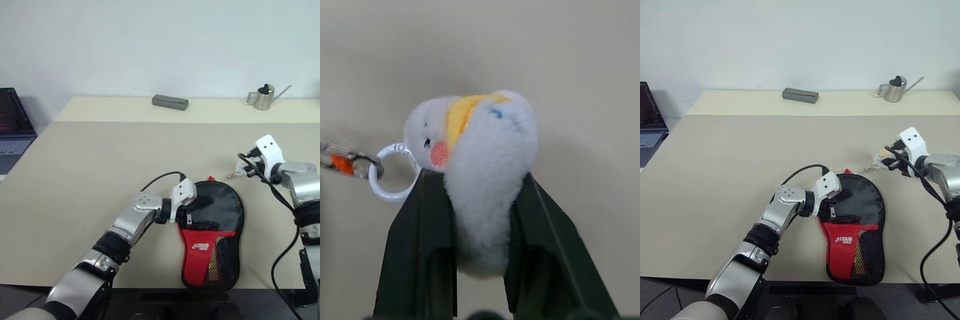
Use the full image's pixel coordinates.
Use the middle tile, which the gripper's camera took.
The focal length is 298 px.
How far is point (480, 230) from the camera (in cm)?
6.6
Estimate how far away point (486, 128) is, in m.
0.07
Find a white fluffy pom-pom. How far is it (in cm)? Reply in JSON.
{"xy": [478, 162], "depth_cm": 6.7}
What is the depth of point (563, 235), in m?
0.06
